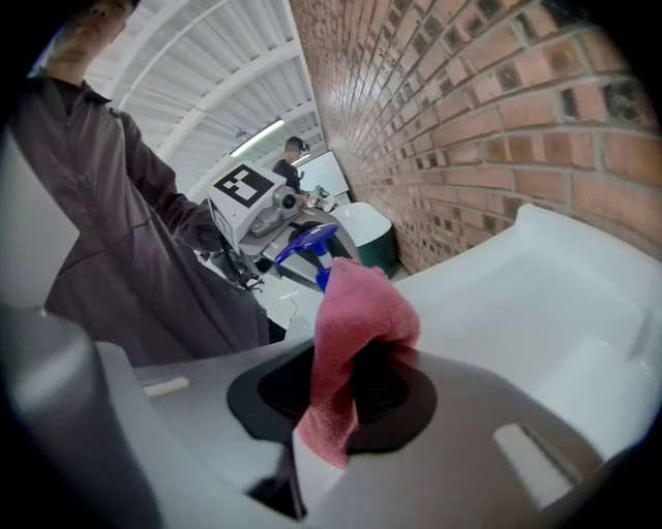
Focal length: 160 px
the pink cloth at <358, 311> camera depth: 7.5 cm
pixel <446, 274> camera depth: 21.3 cm
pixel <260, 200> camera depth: 15.0 cm
